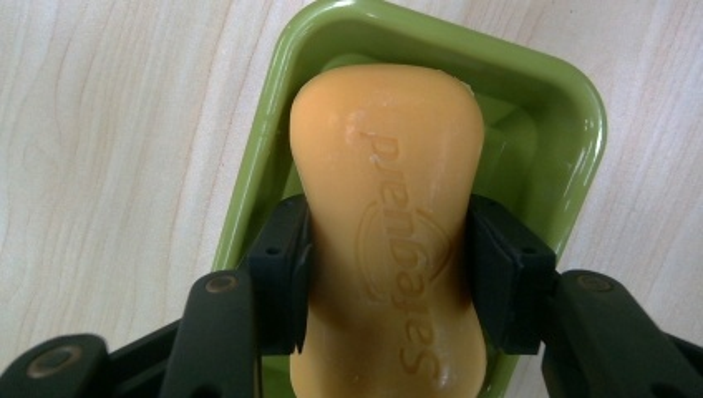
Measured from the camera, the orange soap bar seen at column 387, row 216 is 7.4 cm away.
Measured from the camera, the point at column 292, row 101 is 10.2 cm away.
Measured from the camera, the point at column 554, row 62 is 9.3 cm away.
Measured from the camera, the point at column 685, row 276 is 13.3 cm away.
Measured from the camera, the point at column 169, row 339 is 6.7 cm away.
